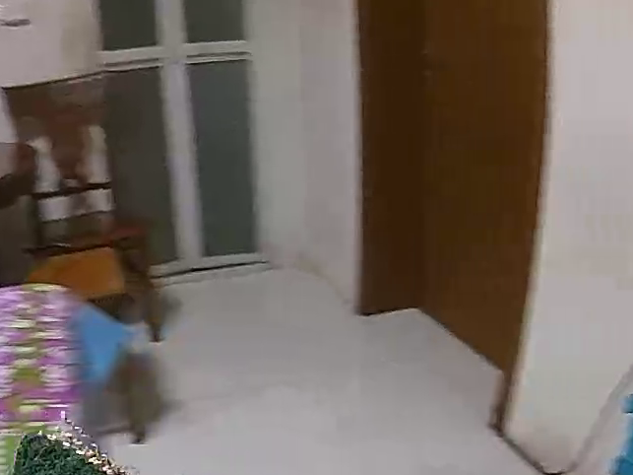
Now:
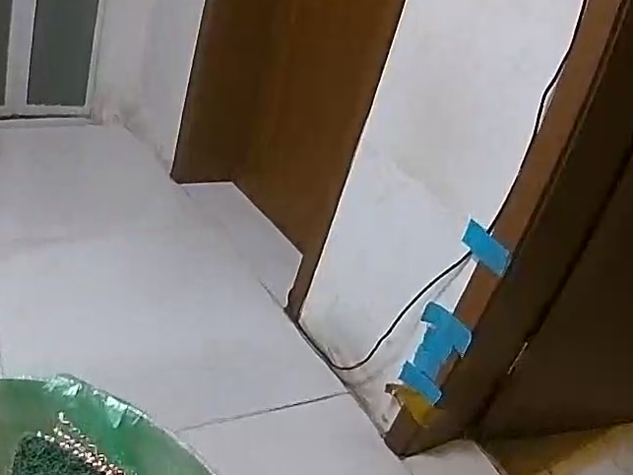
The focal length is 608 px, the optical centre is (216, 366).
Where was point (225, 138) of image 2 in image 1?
[401, 265]
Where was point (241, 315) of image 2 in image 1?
[449, 438]
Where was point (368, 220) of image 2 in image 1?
[559, 324]
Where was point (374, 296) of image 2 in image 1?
[576, 397]
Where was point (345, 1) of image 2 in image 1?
[488, 109]
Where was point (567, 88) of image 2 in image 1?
out of view
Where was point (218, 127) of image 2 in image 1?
[392, 256]
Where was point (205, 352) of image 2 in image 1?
out of view
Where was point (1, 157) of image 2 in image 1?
[187, 311]
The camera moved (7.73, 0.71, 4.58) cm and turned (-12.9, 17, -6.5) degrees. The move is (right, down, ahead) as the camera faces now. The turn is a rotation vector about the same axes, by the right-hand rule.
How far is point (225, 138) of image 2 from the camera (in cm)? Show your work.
Same point in image 1: (401, 265)
Lens distortion: too large to triangulate
Depth ≈ 215.5 cm
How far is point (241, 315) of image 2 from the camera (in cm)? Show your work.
Same point in image 1: (449, 438)
Lens distortion: too large to triangulate
Depth ≈ 165.3 cm
